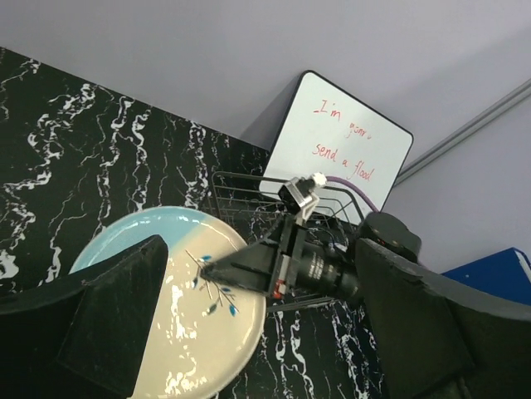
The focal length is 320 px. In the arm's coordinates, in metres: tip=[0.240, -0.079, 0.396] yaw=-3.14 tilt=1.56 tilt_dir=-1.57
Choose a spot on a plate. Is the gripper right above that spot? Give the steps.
Plate: at (207, 326)
Where the gripper would land: (87, 384)
Gap right in the image ~ 0.083 m
Gap up in the image ~ 0.045 m
Image right, in the arm's axes = (cos(yaw), sin(yaw)) = (cos(-3.14), sin(-3.14)) = (-1.000, -0.002)
Image up, in the arm's axes = (-sin(yaw), cos(yaw)) = (0.002, -1.000)
Move = gap right * image right + gap up * image up = 0.083 * (-1.000, -0.002) + 0.045 * (0.002, -1.000) = (-0.083, -0.045) m
New position = tip + move = (0.240, -0.079) + (-0.083, -0.045) = (0.157, -0.124) m
Length of the move = sqrt((-0.083)**2 + (-0.045)**2) = 0.094 m
Lined up (within 0.02 m)? 0.094 >= 0.02, so no
